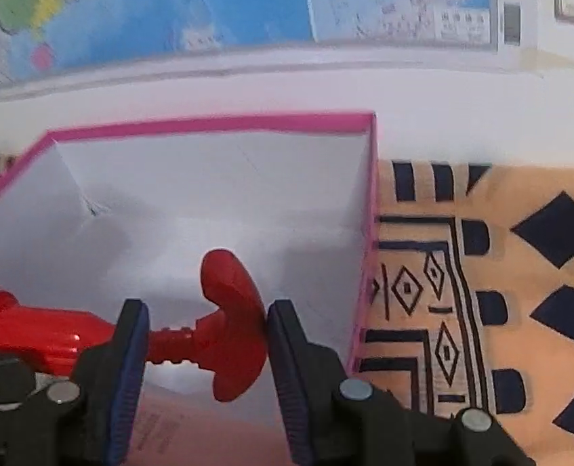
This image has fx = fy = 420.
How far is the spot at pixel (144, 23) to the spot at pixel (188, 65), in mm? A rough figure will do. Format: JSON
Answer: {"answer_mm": 52}
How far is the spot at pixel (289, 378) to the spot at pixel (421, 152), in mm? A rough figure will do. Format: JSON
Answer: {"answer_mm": 255}
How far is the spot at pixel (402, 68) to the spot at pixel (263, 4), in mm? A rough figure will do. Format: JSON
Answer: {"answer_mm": 108}
